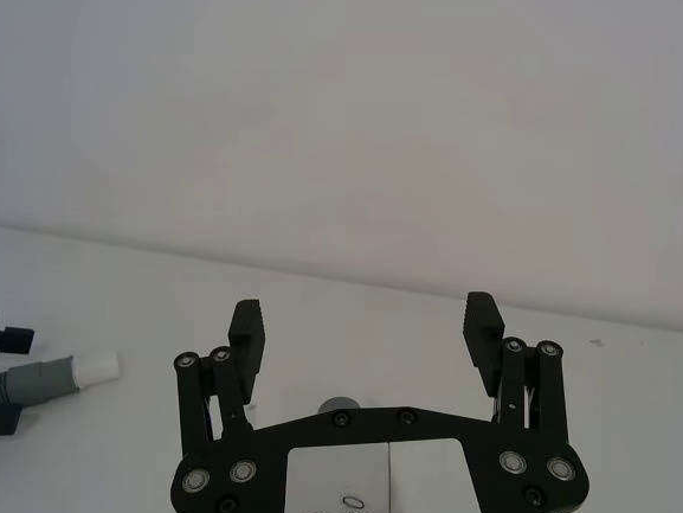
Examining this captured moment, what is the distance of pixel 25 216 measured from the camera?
490 millimetres

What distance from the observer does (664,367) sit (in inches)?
12.37

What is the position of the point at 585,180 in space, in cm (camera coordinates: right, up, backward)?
(16.7, 5.2, -31.4)

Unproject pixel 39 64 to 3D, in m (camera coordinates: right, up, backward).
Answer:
(-0.254, 0.162, -0.394)

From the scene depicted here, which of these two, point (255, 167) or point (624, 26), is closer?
point (624, 26)

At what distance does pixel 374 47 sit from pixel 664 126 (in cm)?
19.2

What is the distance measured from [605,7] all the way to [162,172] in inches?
13.97

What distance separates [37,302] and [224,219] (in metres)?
0.170

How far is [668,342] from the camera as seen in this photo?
33.4 cm

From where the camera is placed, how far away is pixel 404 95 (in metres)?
0.326

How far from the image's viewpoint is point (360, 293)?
1.314ft

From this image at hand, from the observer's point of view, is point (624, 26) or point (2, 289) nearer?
point (624, 26)

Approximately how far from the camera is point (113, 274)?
0.425 m

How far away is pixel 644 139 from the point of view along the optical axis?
29.4 centimetres

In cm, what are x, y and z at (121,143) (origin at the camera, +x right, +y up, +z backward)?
(-19.5, 10.0, -41.5)

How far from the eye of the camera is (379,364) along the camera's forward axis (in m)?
0.335

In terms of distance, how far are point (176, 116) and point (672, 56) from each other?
0.352m

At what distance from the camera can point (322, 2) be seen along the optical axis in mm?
309

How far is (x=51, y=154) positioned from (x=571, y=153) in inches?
17.68

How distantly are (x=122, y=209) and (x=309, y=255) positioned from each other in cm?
19.2
